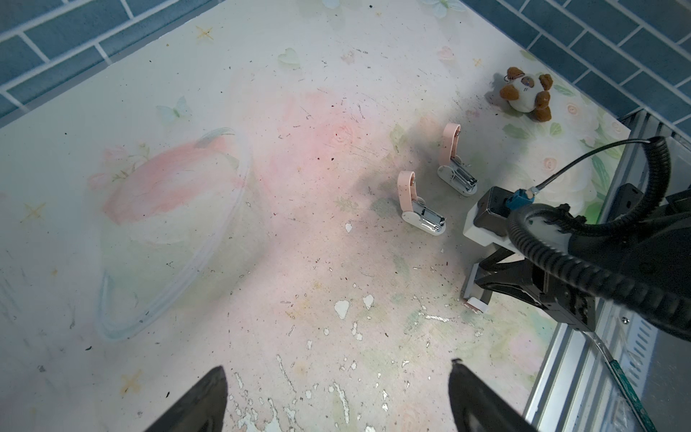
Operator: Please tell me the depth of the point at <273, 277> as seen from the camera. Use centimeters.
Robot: Looking through the camera, the point at <273, 277> is about 29.9 cm away.
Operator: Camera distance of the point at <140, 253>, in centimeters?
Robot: The z-distance from the camera to the point at <140, 253> is 28.5 cm.
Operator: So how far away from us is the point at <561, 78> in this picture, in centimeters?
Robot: The point at <561, 78> lies at roughly 49.2 cm from the camera.
